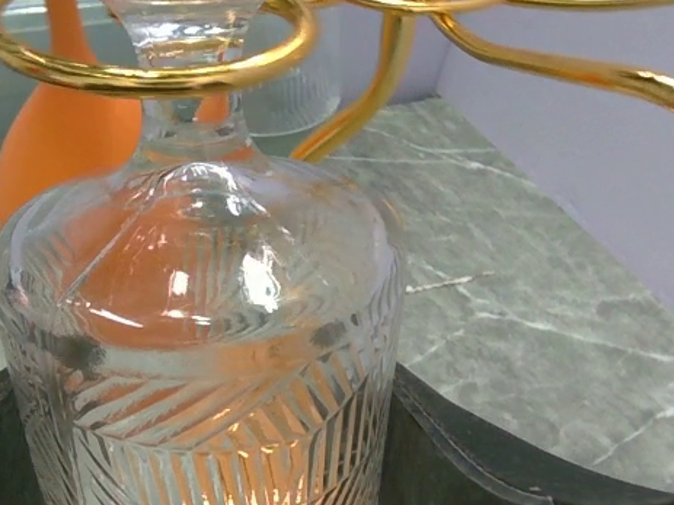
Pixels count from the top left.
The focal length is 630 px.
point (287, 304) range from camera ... 8.1 centimeters
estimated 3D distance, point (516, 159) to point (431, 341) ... 29.0 centimeters
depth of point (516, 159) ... 71.4 centimeters
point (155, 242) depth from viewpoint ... 8.3 centimeters
